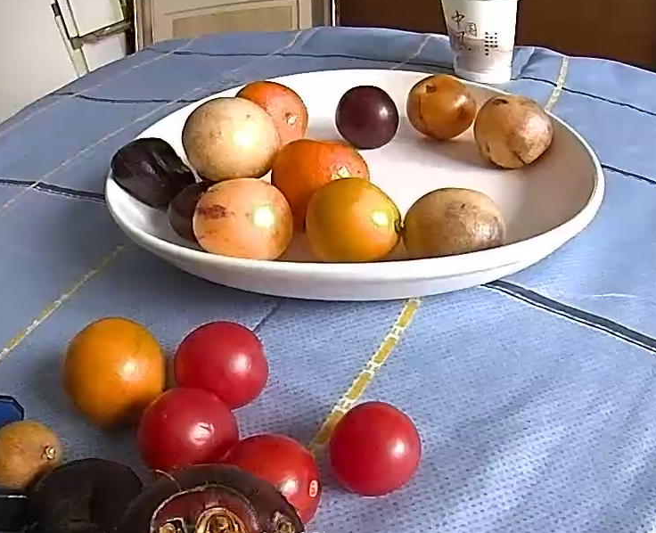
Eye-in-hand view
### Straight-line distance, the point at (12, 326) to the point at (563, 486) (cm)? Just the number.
25.1

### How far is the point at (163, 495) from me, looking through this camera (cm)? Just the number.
10.4

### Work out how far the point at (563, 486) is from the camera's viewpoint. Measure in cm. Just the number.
15.3

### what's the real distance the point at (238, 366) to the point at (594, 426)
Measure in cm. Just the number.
12.5

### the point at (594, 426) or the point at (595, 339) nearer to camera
point at (594, 426)

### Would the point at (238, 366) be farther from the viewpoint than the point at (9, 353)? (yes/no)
no

